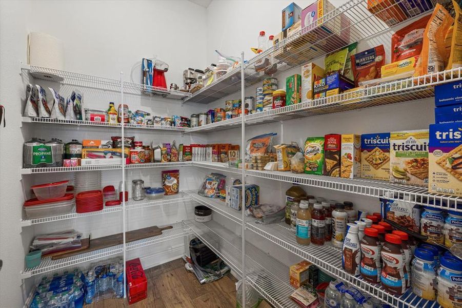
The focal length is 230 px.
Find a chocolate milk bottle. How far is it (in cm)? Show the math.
Pixel: (393, 265)
Endpoints: (392, 234), (395, 294)
Size in pixels = √((395 - 392)² + (294 - 234)²) = 60 px
Physical size ≈ 17.3 cm
Depth = focal length × physical size / size in pixels = 230 × 17.3 / 60 = 66.3 cm
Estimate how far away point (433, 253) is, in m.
0.625
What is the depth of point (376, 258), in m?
0.695
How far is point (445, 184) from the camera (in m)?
0.595
